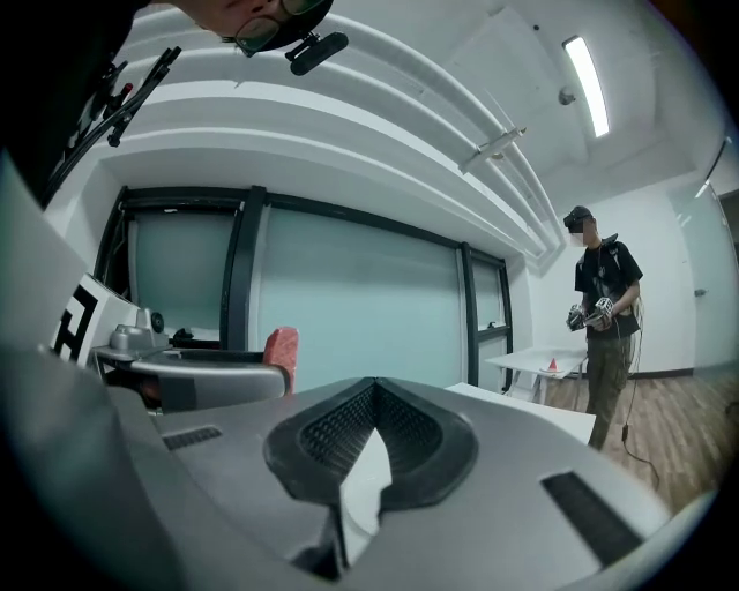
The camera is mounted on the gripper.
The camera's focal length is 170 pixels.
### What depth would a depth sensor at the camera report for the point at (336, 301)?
About 959 millimeters

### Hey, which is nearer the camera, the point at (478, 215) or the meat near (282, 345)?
The meat near (282, 345)

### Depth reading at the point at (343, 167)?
About 697 millimeters

